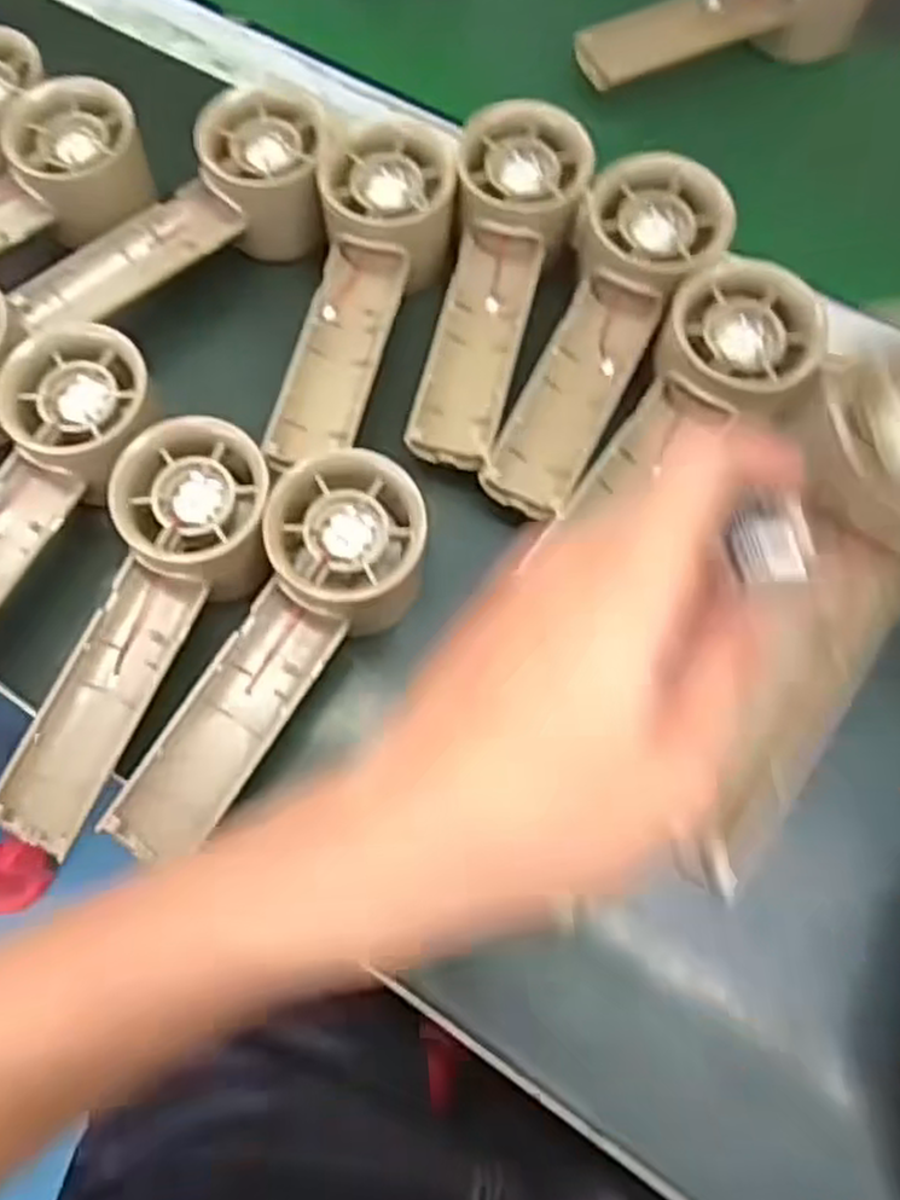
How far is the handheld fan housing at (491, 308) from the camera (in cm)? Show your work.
Opposite edges: (542, 101), (451, 469)
Physical span ≈ 15.6 cm
Apparent span = √((542 − 451)² + (469 − 101)²) = 379 px
Focal length ≈ 890 px
Distance = focal length × physical span / apparent span = 890 × 15.6 / 379 = 36.6 cm
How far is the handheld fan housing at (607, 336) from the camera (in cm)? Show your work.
Opposite edges: (697, 163), (487, 495)
Physical span ≈ 15.7 cm
Apparent span = √((697 − 487)² + (495 − 163)²) = 393 px
Distance = focal length × physical span / apparent span = 890 × 15.7 / 393 = 35.6 cm
